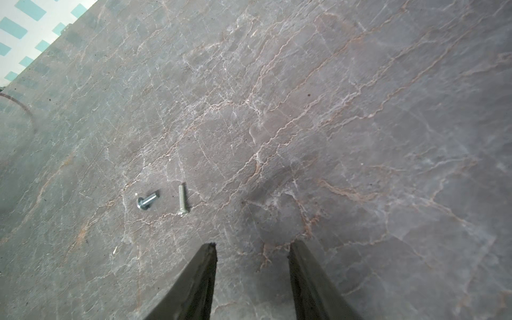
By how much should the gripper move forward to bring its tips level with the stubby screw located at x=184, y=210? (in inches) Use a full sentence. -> Counting only the direction the gripper points, the stubby screw located at x=184, y=210 is ahead of the jaw tips by 1.8 inches.
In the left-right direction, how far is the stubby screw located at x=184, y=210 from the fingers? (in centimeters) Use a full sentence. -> Compared with the fingertips, the stubby screw located at x=184, y=210 sits off to the side by 5.5 centimeters left.
